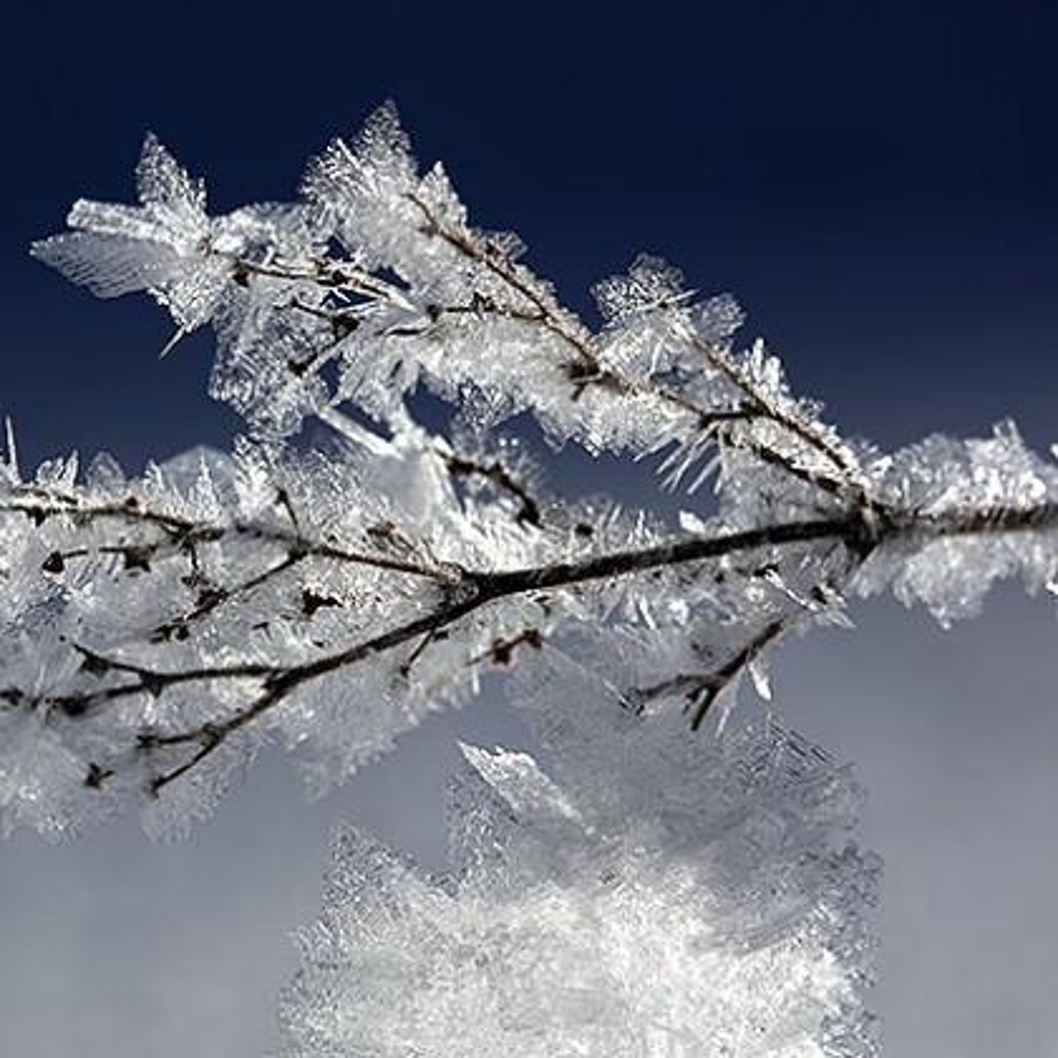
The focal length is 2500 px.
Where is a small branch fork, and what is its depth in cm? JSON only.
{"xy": [573, 338], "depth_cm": 20.8}
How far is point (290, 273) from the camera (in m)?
0.213
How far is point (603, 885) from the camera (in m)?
0.213
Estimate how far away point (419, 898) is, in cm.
22.5
